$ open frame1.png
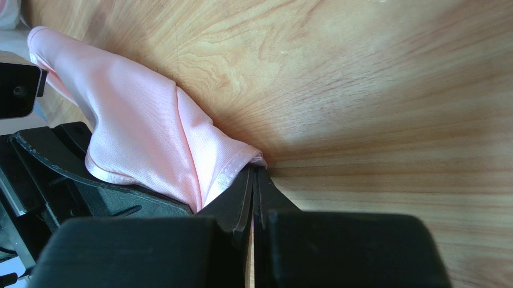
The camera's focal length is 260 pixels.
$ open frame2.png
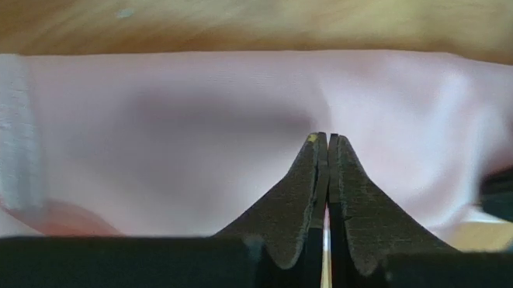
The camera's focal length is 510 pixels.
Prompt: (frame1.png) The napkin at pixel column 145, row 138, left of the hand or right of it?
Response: left

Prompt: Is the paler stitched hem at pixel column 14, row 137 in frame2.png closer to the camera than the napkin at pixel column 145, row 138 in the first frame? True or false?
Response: True.

